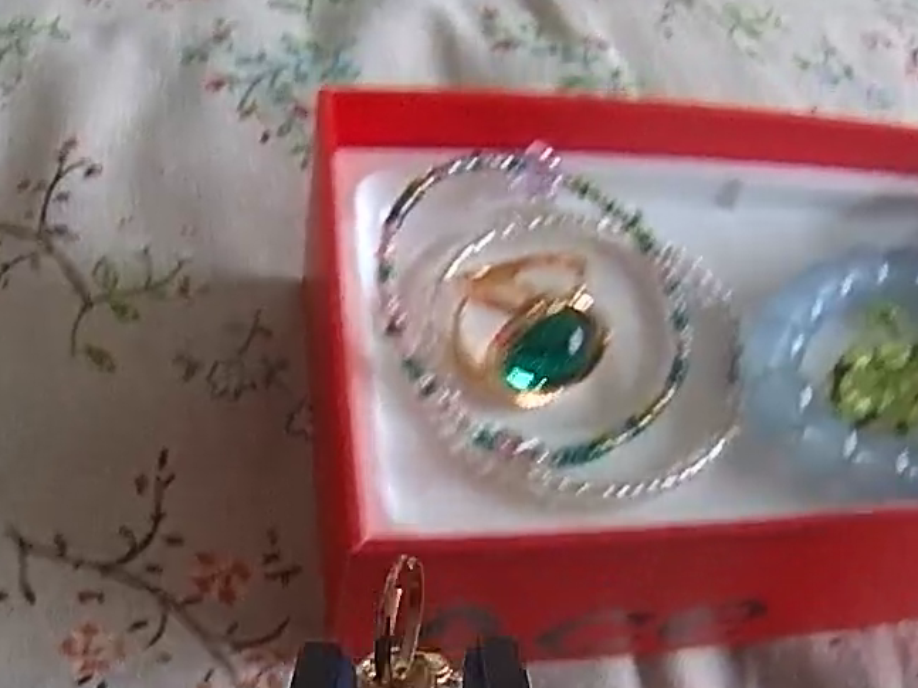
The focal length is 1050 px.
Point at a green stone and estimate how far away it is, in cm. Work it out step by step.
Location: (563, 345)
Endpoints: (505, 384), (595, 325)
Span in the image = sqrt((595 - 505)^2 + (384 - 325)^2) = 108 px
Actual span ≈ 1.9 cm
Depth = focal length * actual span / span in the image = 1050 * 1.9 / 108 = 18.5 cm
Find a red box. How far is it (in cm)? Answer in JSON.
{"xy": [603, 587], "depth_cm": 16.1}
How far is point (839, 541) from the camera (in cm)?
15.8
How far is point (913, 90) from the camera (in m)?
0.315
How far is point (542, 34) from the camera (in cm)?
28.8
